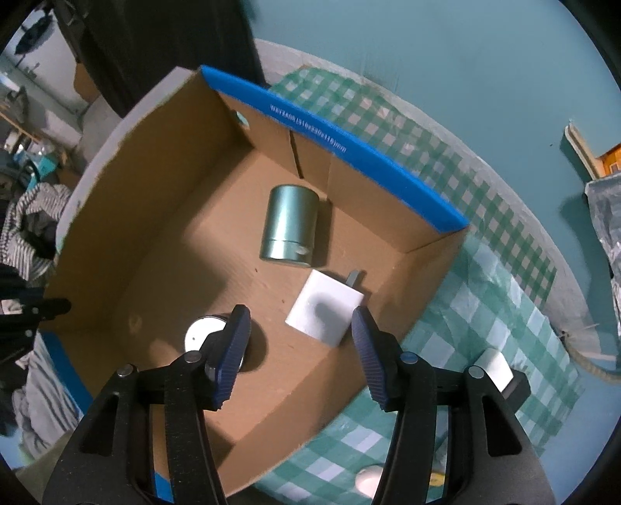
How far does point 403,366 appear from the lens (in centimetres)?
6.8

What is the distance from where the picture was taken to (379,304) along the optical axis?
174mm

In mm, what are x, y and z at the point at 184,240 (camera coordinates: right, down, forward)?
(-124, -11, 235)

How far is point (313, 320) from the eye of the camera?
7.32 inches

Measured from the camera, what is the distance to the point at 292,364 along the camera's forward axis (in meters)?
0.21

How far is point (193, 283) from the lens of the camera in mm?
227

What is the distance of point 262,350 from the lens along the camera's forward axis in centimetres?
21.1

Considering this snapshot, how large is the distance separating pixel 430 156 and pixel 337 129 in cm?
58.6

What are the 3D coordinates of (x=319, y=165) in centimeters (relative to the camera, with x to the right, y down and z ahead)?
(1.4, -6.7, 17.7)

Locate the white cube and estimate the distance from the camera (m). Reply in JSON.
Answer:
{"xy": [324, 313], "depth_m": 0.186}

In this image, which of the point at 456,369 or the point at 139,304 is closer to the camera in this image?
the point at 456,369

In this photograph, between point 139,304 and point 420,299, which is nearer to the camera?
point 420,299

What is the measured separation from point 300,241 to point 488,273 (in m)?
0.21

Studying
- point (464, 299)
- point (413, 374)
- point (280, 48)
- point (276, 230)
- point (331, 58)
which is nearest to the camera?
point (413, 374)

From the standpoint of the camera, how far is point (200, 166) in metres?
0.23

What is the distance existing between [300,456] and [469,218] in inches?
26.04

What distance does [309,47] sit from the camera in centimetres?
58.9

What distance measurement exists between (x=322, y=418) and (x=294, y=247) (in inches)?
4.68
